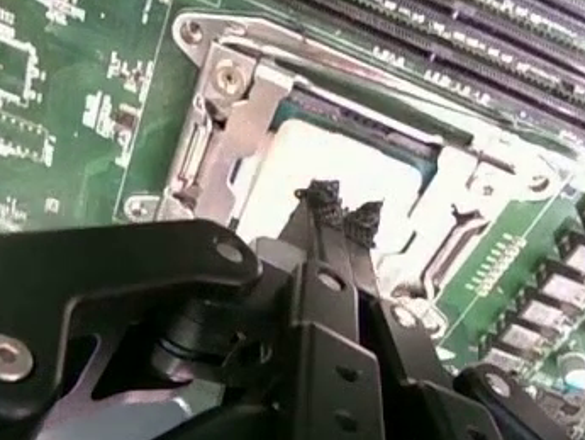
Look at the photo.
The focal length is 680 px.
Give the depth of point 0,157 relative to the camera. I need it in centimeters.
Answer:
19.3 cm
In terms of distance from the camera, by what margin does point 557,388 exceed point 217,31 (centimeters)?
Answer:
4.9 cm
How far is point 355,121 located from point 302,169 (centimeters)?
Answer:
1.8 cm
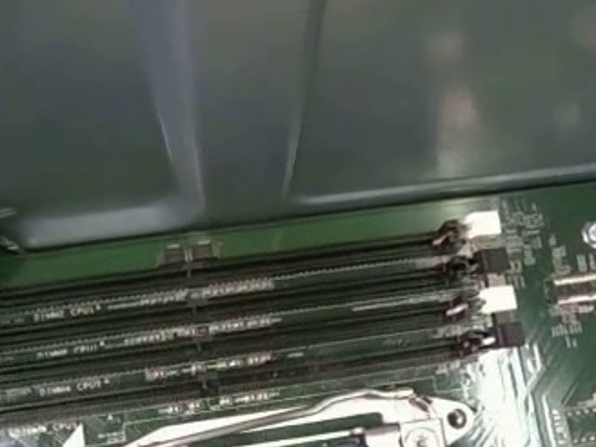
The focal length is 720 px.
Give the depth of point 346,407 relative to the camera. I need it in centimeters.
Answer:
19.0 cm
How far is point 375,37 located from point 464,235 (centimeters)?
Answer:
8.3 cm
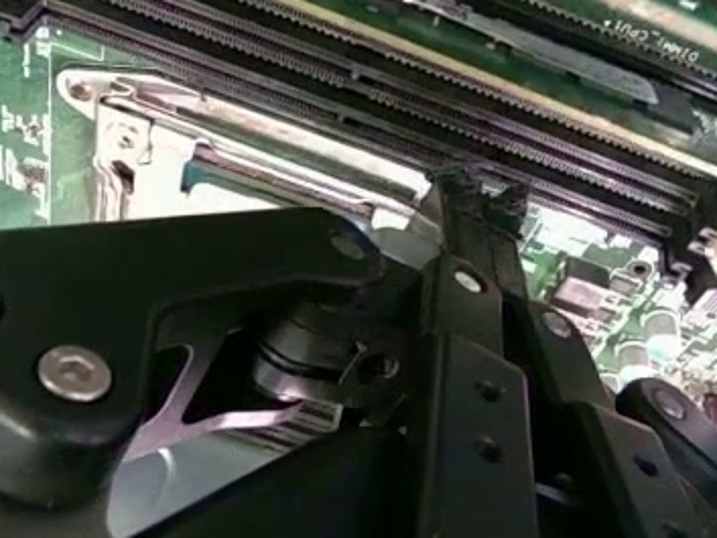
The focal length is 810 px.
Give the depth of point 397,212 relative to the camera. I need it in centimeters.
Answer:
17.1 cm
How far is point 602,169 located from point 484,411 (centimeters)?
Answer:
8.4 cm
